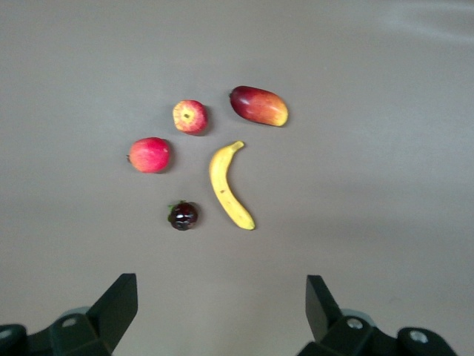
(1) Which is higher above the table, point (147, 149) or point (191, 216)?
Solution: point (147, 149)
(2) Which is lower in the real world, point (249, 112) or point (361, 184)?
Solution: point (361, 184)
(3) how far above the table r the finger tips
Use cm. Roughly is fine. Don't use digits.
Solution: forty-seven centimetres
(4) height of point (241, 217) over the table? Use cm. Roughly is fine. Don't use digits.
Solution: three centimetres
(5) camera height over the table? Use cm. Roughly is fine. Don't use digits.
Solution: sixty-two centimetres
